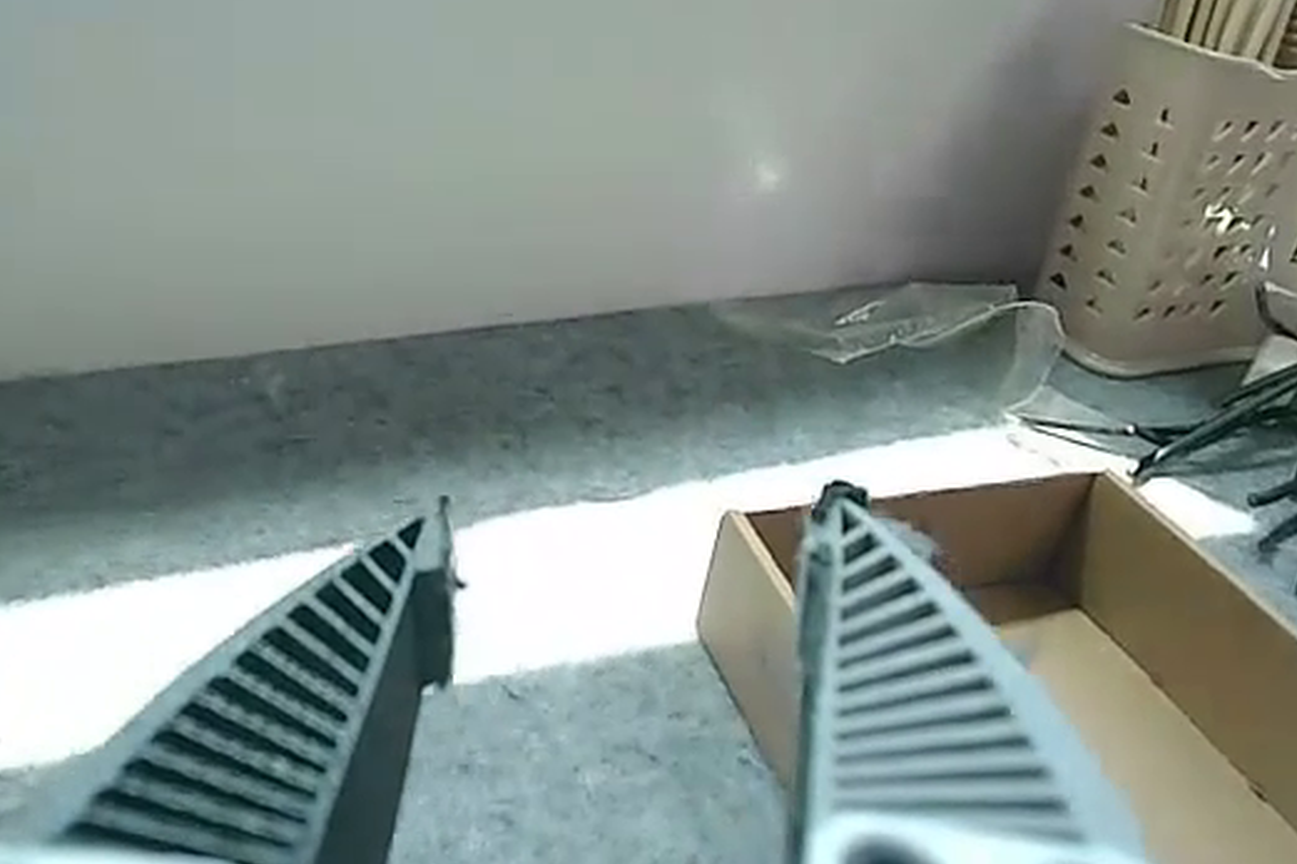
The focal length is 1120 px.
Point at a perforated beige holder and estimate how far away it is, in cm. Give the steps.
Pixel: (1186, 160)
Edge pixels: (1130, 374), (1236, 58)
Size in pixels = √((1236 - 1130)² + (374 - 58)²) = 333 px
Real size ≈ 15.6 cm
Depth = focal length × real size / size in pixels = 1120 × 15.6 / 333 = 52.5 cm
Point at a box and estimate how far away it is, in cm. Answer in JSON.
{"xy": [1148, 593], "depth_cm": 37.4}
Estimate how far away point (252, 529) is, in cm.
39.8
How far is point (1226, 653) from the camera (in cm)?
34.8
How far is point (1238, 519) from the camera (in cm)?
46.4
